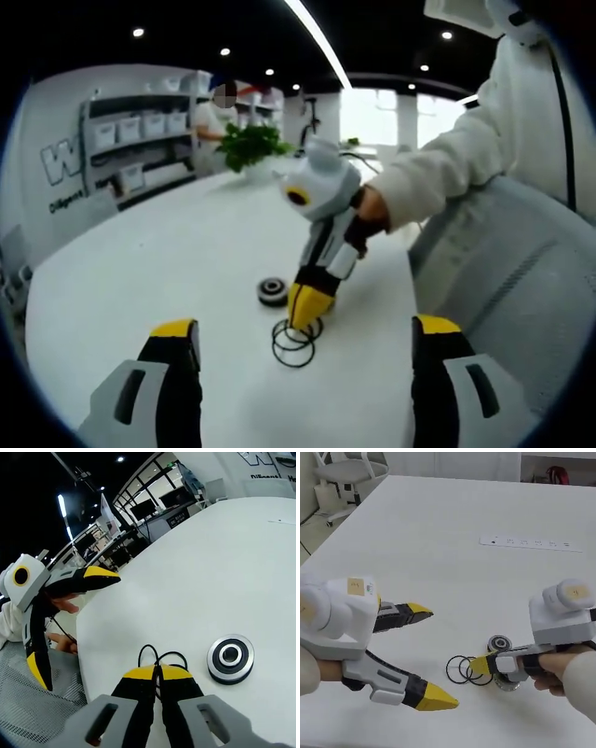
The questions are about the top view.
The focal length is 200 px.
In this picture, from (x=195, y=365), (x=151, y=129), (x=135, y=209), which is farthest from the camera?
(x=151, y=129)

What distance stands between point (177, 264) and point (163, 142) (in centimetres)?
267.8

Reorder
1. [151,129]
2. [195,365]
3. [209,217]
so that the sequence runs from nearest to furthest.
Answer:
1. [195,365]
2. [209,217]
3. [151,129]

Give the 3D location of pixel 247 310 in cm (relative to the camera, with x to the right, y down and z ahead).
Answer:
(-6.9, 10.1, 22.8)

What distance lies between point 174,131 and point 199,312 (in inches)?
94.52

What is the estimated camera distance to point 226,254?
1.135 ft

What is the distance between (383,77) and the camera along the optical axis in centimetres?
337.3

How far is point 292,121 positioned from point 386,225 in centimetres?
546.2

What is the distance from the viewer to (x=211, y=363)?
6.07 inches

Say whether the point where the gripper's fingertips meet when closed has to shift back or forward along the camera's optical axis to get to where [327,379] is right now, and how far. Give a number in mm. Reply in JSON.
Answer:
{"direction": "forward", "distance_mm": 29}

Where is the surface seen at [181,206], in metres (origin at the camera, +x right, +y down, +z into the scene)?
(-0.465, -0.087, 0.658)

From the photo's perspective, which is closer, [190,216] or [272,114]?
[190,216]

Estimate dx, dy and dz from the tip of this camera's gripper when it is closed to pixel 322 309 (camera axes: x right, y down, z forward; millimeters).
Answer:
(16, 18, 64)

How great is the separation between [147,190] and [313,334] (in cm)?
242.3

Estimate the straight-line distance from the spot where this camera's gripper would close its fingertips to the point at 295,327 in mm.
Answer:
73

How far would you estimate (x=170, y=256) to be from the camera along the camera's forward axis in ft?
1.105

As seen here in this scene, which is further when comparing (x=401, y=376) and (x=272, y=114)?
(x=272, y=114)

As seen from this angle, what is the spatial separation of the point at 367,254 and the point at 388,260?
0.040 metres

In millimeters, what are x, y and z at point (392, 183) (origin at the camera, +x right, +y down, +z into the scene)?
(107, -55, 214)

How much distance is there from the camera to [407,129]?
13.694 ft

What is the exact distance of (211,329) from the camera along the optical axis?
7.74 inches

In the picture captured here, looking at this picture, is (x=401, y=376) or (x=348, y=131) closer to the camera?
(x=401, y=376)

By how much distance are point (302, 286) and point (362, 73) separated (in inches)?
199.57

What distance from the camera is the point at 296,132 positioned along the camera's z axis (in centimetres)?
490.2

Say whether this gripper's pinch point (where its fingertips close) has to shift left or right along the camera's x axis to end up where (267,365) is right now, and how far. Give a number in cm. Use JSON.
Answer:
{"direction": "left", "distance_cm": 3.8}

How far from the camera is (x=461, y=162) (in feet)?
0.672

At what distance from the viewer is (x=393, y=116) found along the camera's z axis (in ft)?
13.713
